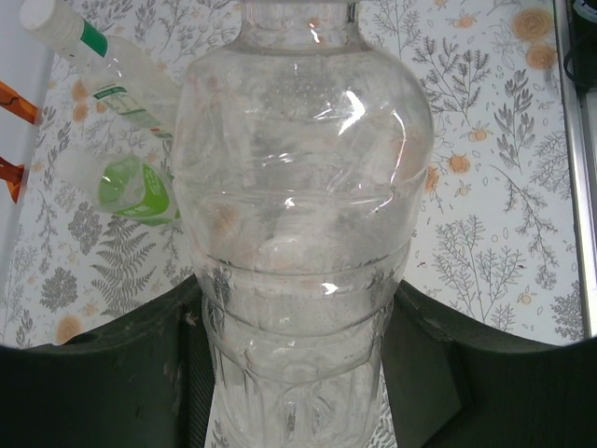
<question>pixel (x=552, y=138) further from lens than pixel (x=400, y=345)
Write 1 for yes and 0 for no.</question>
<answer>1</answer>
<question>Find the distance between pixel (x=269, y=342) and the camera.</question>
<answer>approx. 77 millimetres</answer>
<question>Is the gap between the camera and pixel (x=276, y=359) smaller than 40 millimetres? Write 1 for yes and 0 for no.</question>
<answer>0</answer>
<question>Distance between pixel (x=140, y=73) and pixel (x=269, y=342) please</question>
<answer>approx. 395 millimetres</answer>
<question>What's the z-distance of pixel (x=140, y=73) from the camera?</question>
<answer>approx. 387 millimetres</answer>
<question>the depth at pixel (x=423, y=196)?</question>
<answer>approx. 385 millimetres</answer>
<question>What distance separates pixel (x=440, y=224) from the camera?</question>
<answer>approx. 374 millimetres</answer>
